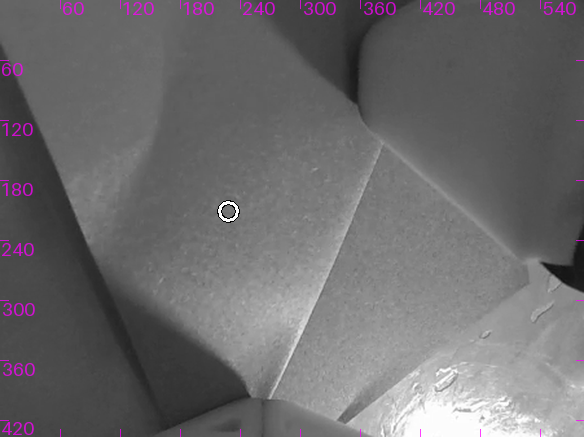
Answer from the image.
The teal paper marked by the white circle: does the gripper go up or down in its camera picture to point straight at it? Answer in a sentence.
Shift up, then it points at the teal paper marked by the white circle.
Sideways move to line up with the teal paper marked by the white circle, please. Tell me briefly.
About 0.5 centimeters left, I think.
